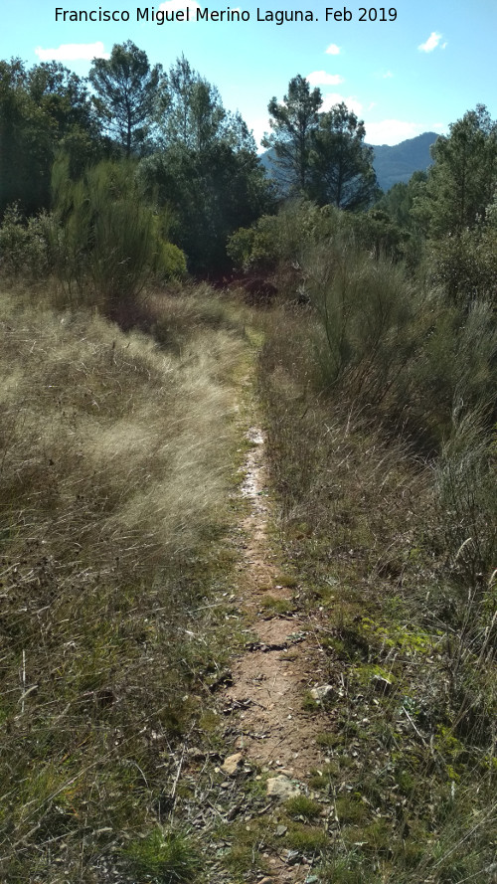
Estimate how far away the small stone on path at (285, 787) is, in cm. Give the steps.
Edges: (266, 788), (299, 788)
Real span ≈ 13.6 cm
Span in pixels = 299 - 266 = 33 px
Focal length ≈ 620 px
Distance = focal length · real span / span in pixels = 620 · 13.6 / 33 = 255.5 cm
